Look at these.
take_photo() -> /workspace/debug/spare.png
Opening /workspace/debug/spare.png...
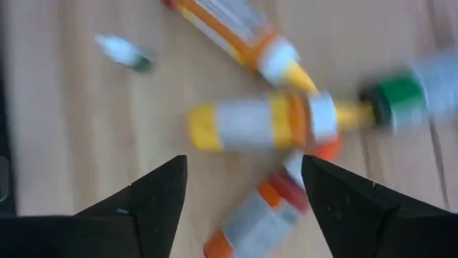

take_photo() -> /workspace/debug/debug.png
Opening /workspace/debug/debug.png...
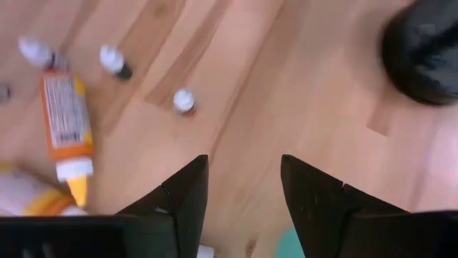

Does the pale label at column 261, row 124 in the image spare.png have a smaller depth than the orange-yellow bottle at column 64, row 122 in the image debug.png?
yep
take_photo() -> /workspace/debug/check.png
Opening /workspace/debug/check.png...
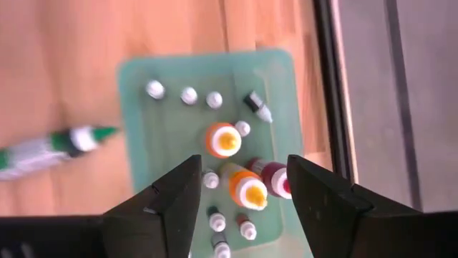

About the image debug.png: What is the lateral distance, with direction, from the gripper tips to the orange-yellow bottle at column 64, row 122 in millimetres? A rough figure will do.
left: 151 mm
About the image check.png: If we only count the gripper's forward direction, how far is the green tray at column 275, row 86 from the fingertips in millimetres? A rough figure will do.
roughly 224 mm
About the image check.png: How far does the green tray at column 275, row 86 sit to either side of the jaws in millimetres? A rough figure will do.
right: 54 mm
